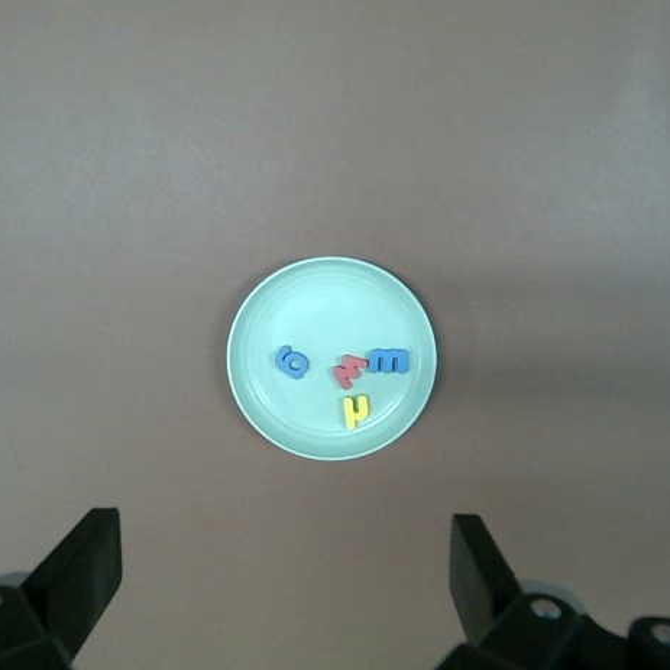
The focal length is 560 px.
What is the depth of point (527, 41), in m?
0.506
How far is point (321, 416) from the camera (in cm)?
56.6
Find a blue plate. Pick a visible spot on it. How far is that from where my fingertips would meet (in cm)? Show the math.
Where the fingertips would meet: pixel (287, 540), depth ~ 16.4 cm
Blue plate: pixel (323, 308), depth ~ 54.7 cm
Ahead = object depth - fingertip depth = 54.7 - 16.4 = 38.3 cm
Right of the fingertips ~ 1.1 cm
Down from the fingertips ~ -8.2 cm
Straight-line distance = sqrt(ahead**2 + right**2 + down**2) = sqrt(38.3**2 + 1.1**2 + (-8.2)**2) = 39.2 cm
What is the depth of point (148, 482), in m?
0.586
